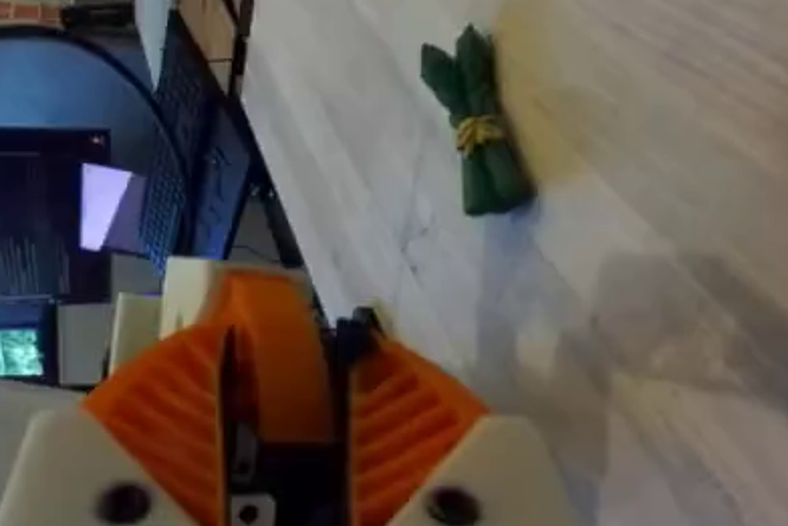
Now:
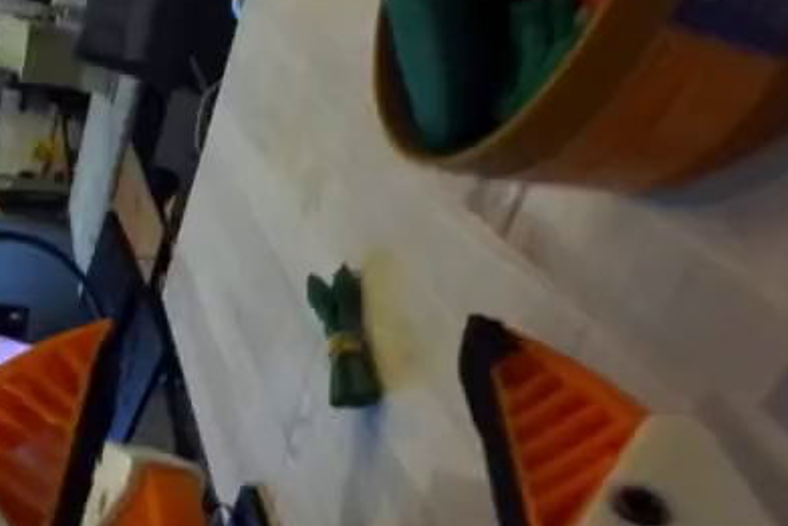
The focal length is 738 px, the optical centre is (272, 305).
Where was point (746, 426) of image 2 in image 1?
out of view
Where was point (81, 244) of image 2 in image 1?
[153, 57]
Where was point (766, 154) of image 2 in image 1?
out of view
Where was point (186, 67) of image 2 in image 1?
out of view
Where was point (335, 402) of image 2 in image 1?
[472, 209]
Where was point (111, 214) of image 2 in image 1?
[175, 14]
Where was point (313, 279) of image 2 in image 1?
[428, 50]
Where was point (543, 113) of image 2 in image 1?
out of view
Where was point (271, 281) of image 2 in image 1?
[368, 62]
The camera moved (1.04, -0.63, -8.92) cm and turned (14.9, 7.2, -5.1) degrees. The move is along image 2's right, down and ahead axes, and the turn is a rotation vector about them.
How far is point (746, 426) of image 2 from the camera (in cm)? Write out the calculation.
Match in image 1: out of view, so can't triangulate
Depth by eye ≈ 23.9 cm
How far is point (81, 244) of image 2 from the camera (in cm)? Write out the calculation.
Match in image 1: (153, 57)
Lens distortion: small
Corrected for the turn = (153, 57) rotated by (-14.9, -7.2, 5.1) degrees = (78, 241)
Shift in x = 78 - 81 = -3 px, too small to triangulate
Depth by eye ≈ 260.6 cm
